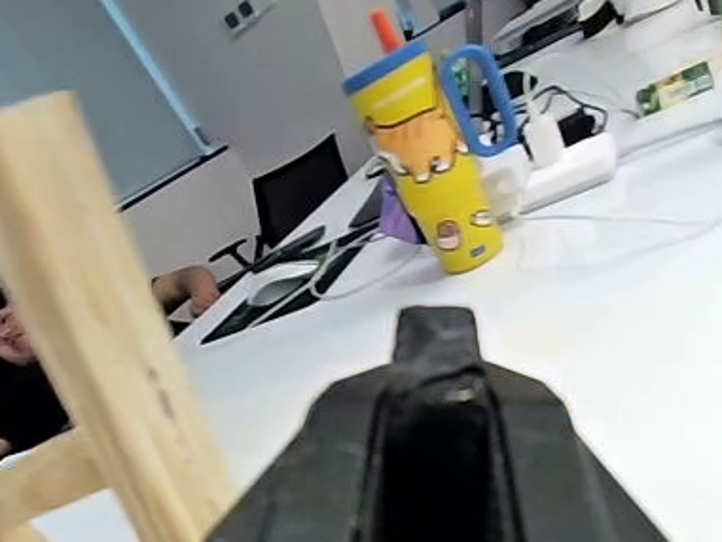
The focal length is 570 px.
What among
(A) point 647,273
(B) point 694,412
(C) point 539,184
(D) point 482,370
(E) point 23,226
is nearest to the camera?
(D) point 482,370

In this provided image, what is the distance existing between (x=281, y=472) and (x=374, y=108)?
1.641ft

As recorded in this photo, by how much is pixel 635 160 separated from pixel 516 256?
181 millimetres

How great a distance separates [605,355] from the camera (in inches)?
13.13

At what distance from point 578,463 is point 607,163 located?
59.1 cm

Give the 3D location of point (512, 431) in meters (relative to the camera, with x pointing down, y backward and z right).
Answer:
(0.020, -0.069, 0.019)

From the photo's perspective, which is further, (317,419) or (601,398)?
(601,398)

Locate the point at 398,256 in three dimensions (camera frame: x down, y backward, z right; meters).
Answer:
(-0.017, -0.752, 0.050)

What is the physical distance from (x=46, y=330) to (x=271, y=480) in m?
0.139

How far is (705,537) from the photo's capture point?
19.6cm

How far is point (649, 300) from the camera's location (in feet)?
1.185

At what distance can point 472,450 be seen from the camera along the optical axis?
0.232ft

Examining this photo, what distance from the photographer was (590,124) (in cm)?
75.1

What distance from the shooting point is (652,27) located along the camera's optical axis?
122.2cm

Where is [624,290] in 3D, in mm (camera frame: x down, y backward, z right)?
(13, -387, 183)

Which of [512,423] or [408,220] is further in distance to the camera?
[408,220]

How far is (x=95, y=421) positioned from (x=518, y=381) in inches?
5.84

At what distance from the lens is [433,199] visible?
557 millimetres

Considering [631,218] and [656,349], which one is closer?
[656,349]

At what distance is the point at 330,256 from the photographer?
3.092 ft

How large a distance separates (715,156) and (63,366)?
0.534 meters

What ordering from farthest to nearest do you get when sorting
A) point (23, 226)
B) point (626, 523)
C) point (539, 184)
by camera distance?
point (539, 184), point (23, 226), point (626, 523)

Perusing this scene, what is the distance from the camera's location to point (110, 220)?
19.1 cm
